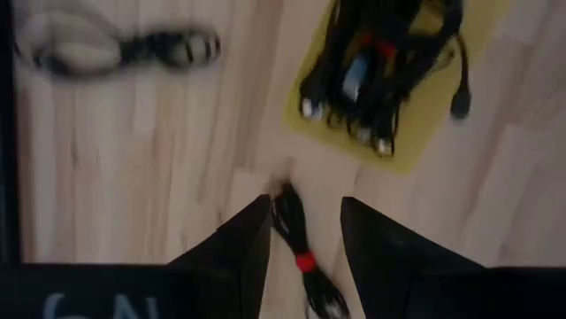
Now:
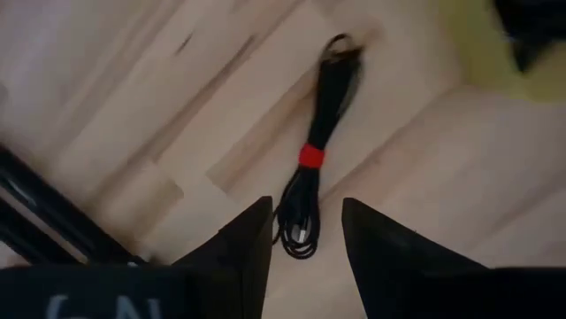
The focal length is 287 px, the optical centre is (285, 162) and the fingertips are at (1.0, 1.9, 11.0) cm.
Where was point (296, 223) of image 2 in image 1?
[326, 306]
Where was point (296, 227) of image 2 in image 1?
[328, 308]
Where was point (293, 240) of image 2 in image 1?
[332, 318]
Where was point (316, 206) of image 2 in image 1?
[332, 285]
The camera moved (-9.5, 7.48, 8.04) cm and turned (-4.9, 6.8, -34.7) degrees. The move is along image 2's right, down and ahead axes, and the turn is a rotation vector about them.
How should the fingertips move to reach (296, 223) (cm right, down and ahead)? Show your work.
Same point in image 1: (326, 306)
Lens distortion: small
Corrected for the turn = (326, 306) rotated by (4.9, -6.8, 34.7) degrees = (214, 267)
Shift in x = 214 − 296 = -82 px
Pixels from centre = 214 − 285 = -71 px
Depth = (focal length × move right − pixels from centre × move ahead) ÷ shift = (287 × (-9.5) − (-71) × 8.04) ÷ (-82) = (-2726.5 − (-570.84)) ÷ (-82) = -2155.66 ÷ (-82) = 26.3 cm
Right of the camera = (x − centre x) × depth ÷ focal length = (296 − 285) × 26.3 ÷ 287 = 1.0 cm
Down from the camera = (y − centre y) × depth ÷ focal length = (223 − 162) × 26.3 ÷ 287 = 5.6 cm
Offset = (right, down, depth) − fingertips = (1.0, 5.6, 26.3) − (1.0, 1.9, 11.0) = (0.0, 3.7, 15.3) cm
Between the fingers? no
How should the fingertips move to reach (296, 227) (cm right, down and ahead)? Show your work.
Same point in image 1: (328, 308)
Lens distortion: small
Corrected for the turn = (328, 308) rotated by (4.9, -6.8, 34.7) degrees = (214, 269)
Shift in x = 214 − 296 = -82 px
Pixels from centre = 214 − 285 = -71 px
Depth = (focal length × move right − pixels from centre × move ahead) ÷ shift = (287 × (-9.5) − (-71) × 8.04) ÷ (-82) = (-2726.5 − (-570.84)) ÷ (-82) = -2155.66 ÷ (-82) = 26.3 cm
Right of the camera = (x − centre x) × depth ÷ focal length = (296 − 285) × 26.3 ÷ 287 = 1.0 cm
Down from the camera = (y − centre y) × depth ÷ focal length = (227 − 162) × 26.3 ÷ 287 = 6.0 cm
Offset = (right, down, depth) − fingertips = (1.0, 6.0, 26.3) − (1.0, 1.9, 11.0) = (0.0, 4.1, 15.3) cm
Between the fingers? no
